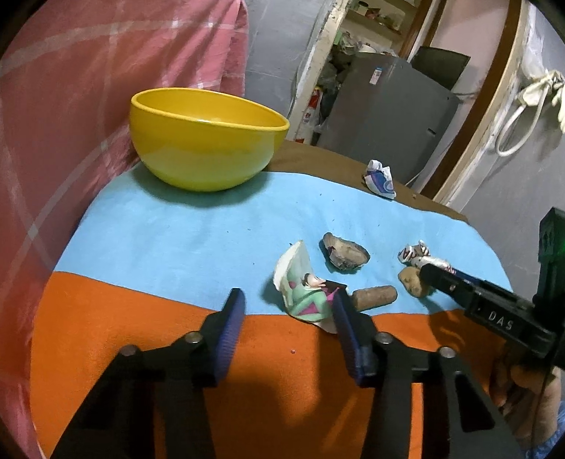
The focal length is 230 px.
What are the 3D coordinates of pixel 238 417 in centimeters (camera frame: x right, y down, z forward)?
(-2.0, 8.1, 7.1)

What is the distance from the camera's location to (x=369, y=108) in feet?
2.905

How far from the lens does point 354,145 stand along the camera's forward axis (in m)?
1.025

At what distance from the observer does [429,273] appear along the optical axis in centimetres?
16.4

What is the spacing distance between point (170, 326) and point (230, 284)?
0.139 feet

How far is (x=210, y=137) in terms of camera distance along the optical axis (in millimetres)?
121

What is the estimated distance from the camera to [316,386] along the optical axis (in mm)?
91

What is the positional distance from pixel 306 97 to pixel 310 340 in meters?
0.630

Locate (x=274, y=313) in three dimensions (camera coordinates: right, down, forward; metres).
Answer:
(-0.004, 0.046, 0.117)

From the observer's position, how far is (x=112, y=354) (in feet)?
0.232

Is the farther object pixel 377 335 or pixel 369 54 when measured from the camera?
pixel 369 54

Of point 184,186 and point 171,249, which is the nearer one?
point 171,249

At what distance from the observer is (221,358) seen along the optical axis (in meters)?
0.071

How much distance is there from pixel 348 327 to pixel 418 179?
1282 millimetres

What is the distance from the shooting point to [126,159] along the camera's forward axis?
180 mm

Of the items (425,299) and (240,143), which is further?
(425,299)

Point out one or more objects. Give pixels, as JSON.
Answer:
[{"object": "pink checked cloth", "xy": [83, 98]}]

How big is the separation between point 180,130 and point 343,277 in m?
0.145
